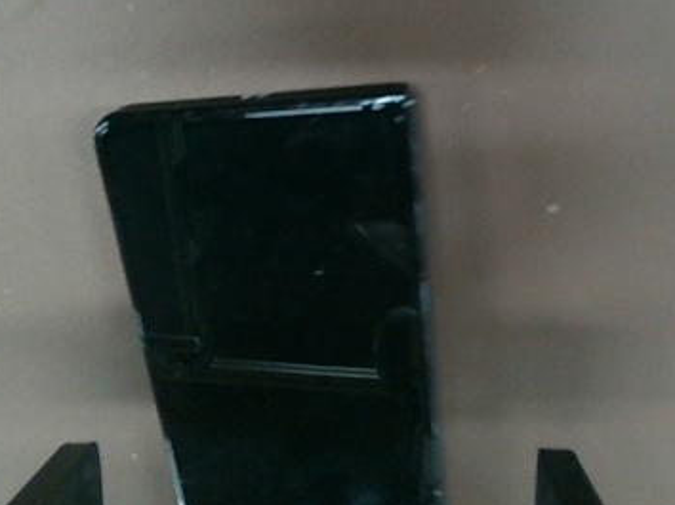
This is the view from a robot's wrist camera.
Measured against the claw, the phone located at (285, 368) lies left.
